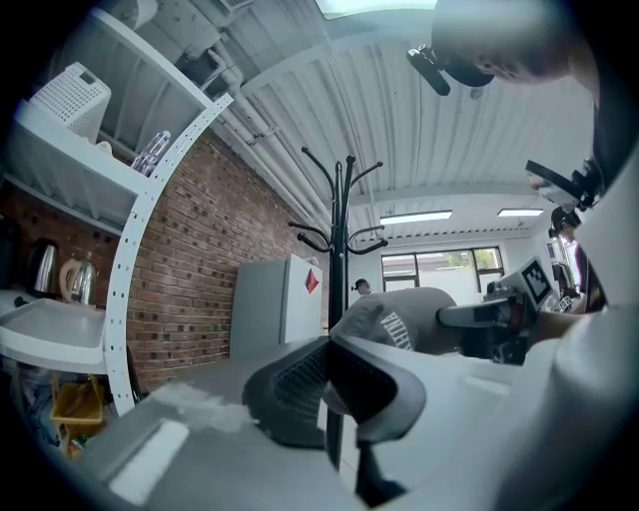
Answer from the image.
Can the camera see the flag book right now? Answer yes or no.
no
Range to pixel (350, 331)? Give it in centimeters. Roughly is fine. Spell it out.
eighteen centimetres
Compare the depth of pixel (285, 122) and the coat rack at (339, 231); which is closer to the camera?
the coat rack at (339, 231)
Can the camera see the cap right now? Answer yes or no.
yes
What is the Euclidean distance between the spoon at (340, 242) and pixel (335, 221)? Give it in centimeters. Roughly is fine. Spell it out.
not in view
